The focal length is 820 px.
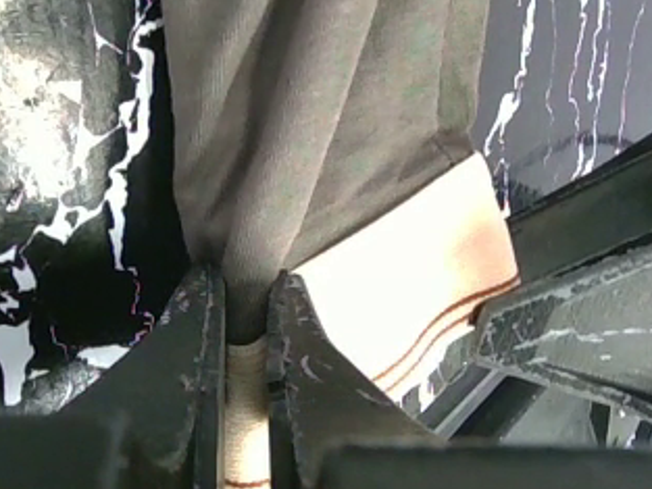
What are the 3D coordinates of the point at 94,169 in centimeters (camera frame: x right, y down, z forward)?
(-3.7, -1.2, 12.6)

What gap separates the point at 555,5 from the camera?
246mm

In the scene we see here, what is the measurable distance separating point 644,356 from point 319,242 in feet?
0.215

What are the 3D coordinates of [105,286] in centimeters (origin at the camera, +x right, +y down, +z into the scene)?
(-3.7, 0.7, 13.4)

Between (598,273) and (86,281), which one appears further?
(598,273)

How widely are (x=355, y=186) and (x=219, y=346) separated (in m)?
0.052

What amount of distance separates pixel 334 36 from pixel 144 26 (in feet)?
0.103

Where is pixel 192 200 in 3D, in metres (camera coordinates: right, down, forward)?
(-0.023, -0.007, 0.136)

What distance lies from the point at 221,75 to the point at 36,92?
0.098 ft

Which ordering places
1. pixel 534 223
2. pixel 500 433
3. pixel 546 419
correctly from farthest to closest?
pixel 546 419
pixel 500 433
pixel 534 223

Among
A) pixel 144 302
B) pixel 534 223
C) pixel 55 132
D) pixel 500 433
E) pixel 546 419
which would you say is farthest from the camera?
pixel 546 419

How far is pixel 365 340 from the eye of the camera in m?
0.161

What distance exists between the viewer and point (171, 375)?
0.095m

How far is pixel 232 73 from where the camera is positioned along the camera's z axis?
13.1 cm

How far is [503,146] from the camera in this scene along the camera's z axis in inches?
9.51

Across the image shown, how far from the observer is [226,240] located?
13.7 centimetres

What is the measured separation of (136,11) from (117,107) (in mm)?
15

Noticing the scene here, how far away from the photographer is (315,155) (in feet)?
0.448

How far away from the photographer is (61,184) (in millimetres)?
122

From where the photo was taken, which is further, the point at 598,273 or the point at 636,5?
the point at 636,5

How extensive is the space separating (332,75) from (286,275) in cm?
3.5

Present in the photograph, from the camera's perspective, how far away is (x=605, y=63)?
289mm

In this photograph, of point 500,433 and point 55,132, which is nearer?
point 55,132
